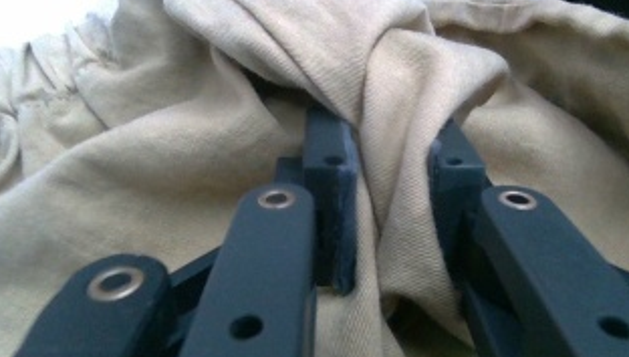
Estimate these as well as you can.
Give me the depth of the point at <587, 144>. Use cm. Approximately 12.1 cm
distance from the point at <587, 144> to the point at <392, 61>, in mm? Approximately 64 mm
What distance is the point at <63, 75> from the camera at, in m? Approximately 0.175 m
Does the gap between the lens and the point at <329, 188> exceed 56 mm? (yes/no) Yes
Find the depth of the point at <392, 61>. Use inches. Approximately 4.2 in
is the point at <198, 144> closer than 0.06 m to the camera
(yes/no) No
